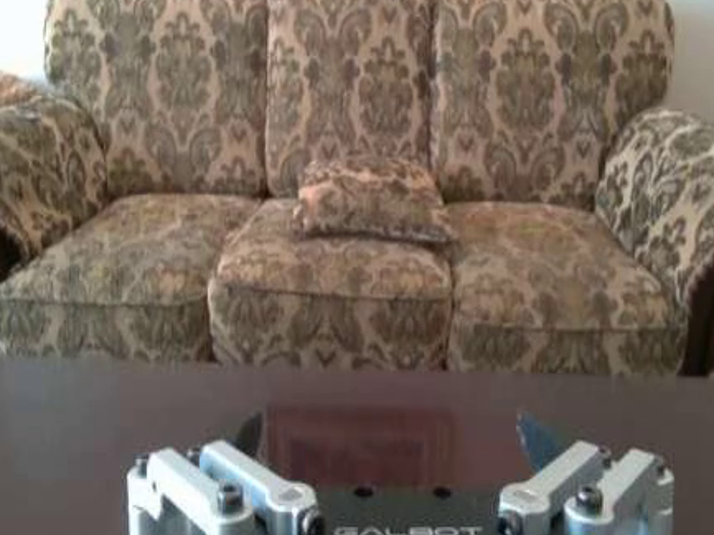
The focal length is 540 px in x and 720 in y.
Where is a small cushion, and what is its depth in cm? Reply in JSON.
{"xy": [355, 195], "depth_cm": 137.9}
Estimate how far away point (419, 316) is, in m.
1.206
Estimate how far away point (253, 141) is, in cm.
177.1
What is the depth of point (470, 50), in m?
1.701
